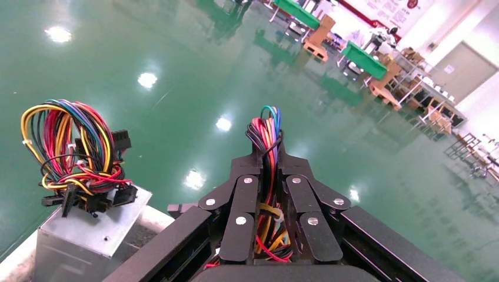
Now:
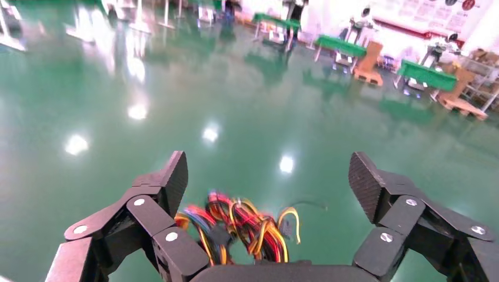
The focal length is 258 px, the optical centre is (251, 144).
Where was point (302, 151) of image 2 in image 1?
[241, 113]
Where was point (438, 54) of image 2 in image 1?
[378, 43]
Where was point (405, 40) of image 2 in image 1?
[355, 22]
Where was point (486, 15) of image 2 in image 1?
[423, 18]
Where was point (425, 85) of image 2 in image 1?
[361, 70]
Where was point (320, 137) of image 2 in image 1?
[261, 99]
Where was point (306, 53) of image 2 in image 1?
[262, 11]
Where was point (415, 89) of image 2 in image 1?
[353, 71]
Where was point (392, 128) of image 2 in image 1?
[327, 103]
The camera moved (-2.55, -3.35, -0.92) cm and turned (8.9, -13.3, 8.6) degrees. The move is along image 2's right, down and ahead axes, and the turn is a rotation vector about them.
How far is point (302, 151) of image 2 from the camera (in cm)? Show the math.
In image 1: (241, 113)
Lens distortion: small
Corrected for the turn = (241, 113) rotated by (-8.9, 13.3, -8.6) degrees = (300, 150)
Parallax in x = 300 - 302 = -2 px, too small to triangulate
Estimated depth ≈ 209.1 cm
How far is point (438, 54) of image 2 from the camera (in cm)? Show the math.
In image 1: (378, 43)
Lens distortion: small
Corrected for the turn = (378, 43) rotated by (-8.9, 13.3, -8.6) degrees = (437, 52)
Parallax in y = 52 - 54 = -2 px, too small to triangulate
Estimated depth ≈ 397.7 cm
